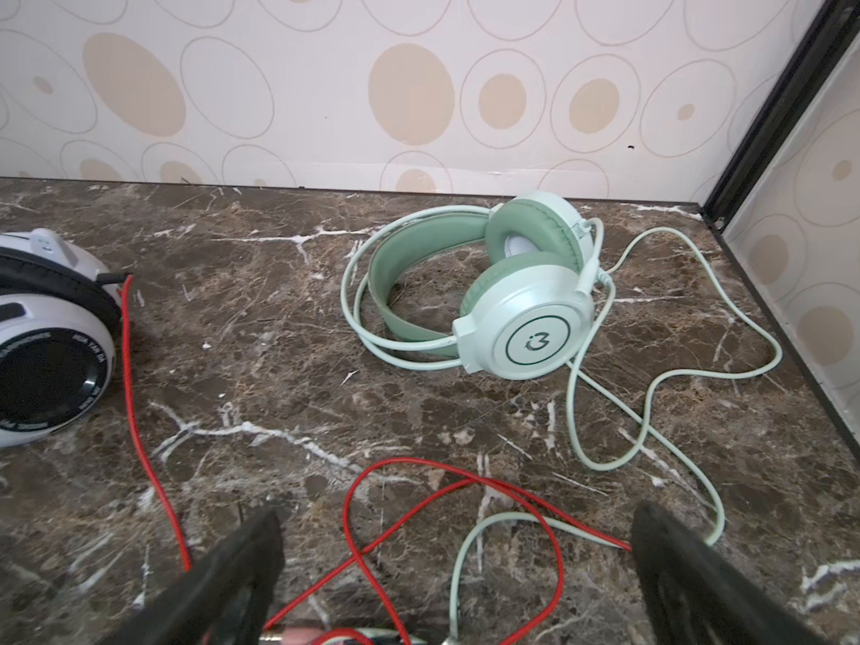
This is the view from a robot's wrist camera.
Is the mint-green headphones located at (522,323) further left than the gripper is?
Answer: no
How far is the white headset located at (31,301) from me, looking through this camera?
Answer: 24.5 cm
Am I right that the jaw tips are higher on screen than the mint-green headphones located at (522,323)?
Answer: no
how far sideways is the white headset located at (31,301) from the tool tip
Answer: left by 28.7 cm
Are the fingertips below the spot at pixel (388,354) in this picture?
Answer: yes
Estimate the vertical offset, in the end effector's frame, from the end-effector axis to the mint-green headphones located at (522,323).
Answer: down by 3.0 cm
